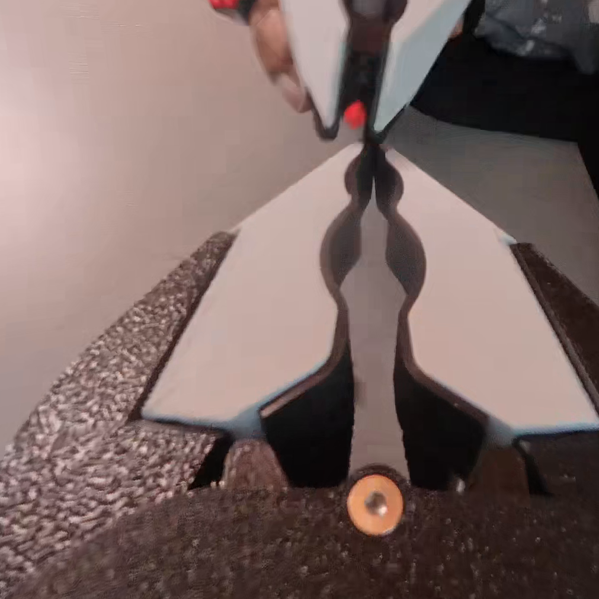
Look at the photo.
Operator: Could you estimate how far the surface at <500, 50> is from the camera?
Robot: About 29.0 cm from the camera.
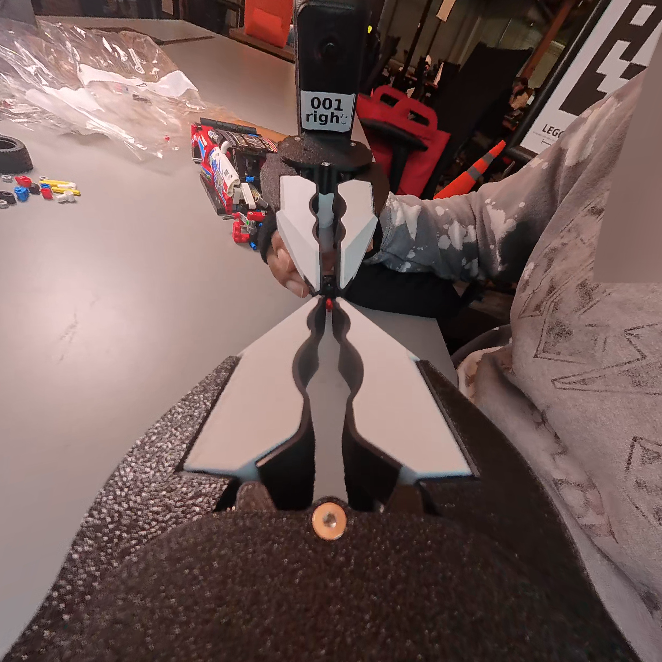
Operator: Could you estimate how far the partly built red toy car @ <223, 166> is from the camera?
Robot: About 38.3 cm from the camera.
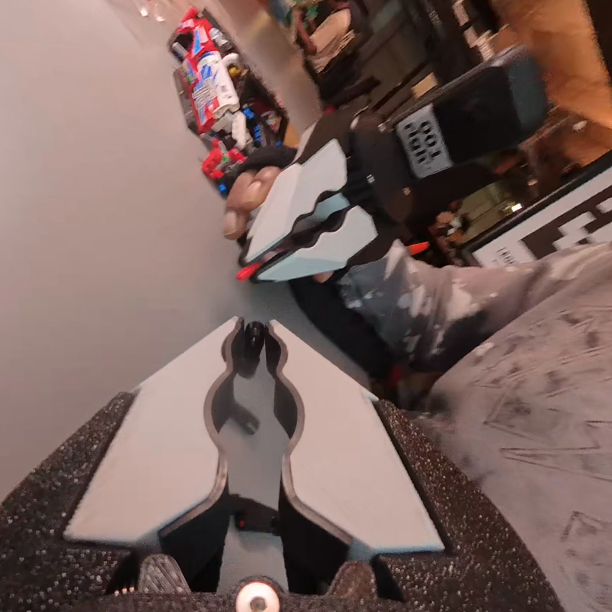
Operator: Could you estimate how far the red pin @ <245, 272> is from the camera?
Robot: About 19.1 cm from the camera.
